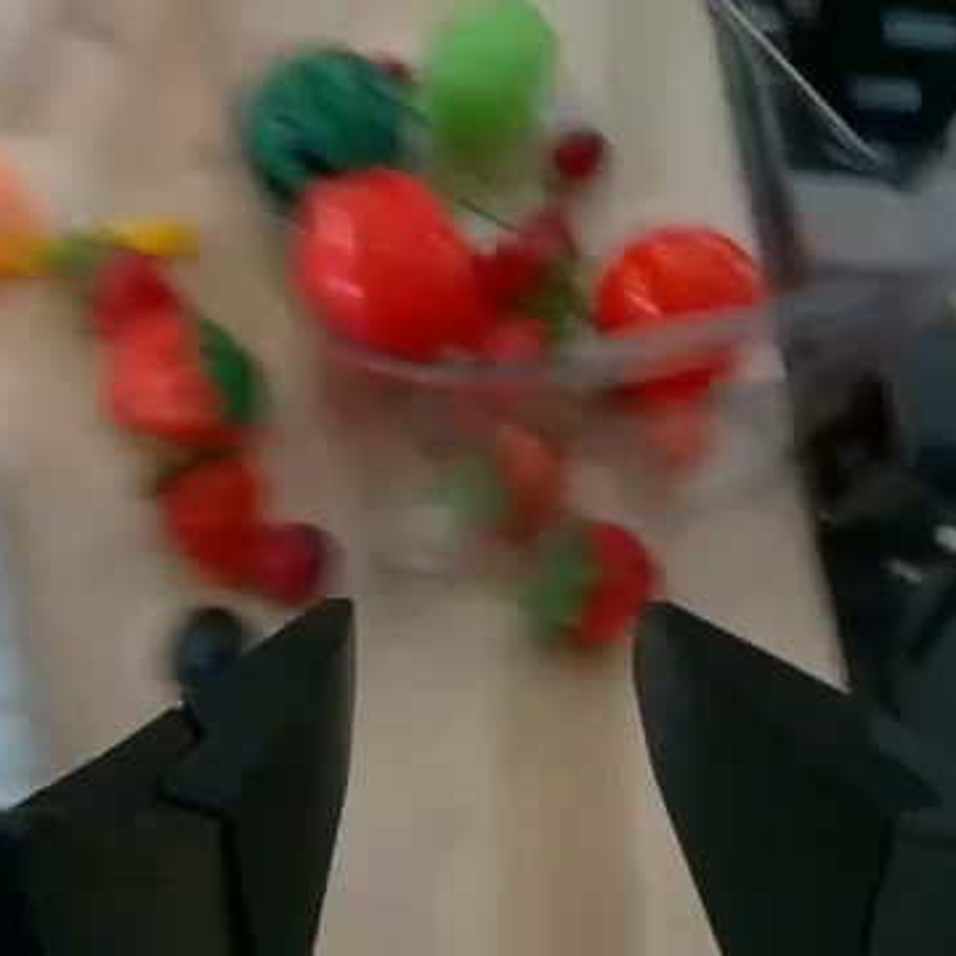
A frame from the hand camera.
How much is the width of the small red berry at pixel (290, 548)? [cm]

I'd say 2.0 centimeters.

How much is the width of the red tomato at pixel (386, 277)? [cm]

I'd say 5.1 centimeters.

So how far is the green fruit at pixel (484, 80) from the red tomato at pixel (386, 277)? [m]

approx 0.129 meters

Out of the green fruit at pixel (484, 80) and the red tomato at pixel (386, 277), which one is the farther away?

Farther: the green fruit

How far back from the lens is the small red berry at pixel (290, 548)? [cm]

Looks like 23.9 centimeters.

